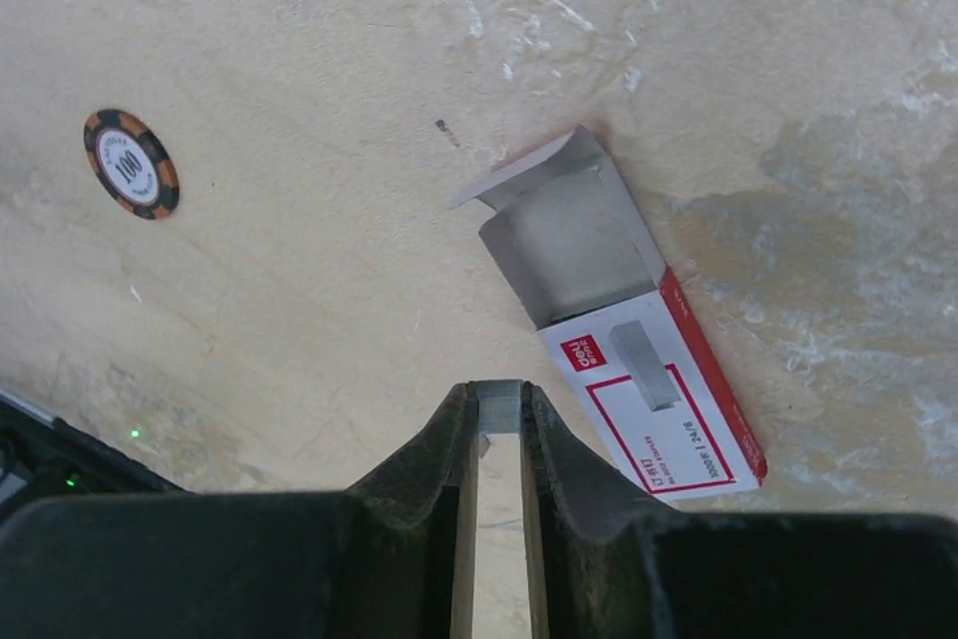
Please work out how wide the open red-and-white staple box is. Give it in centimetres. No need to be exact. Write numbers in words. Four centimetres.
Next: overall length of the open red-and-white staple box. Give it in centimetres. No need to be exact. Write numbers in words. Eleven centimetres.
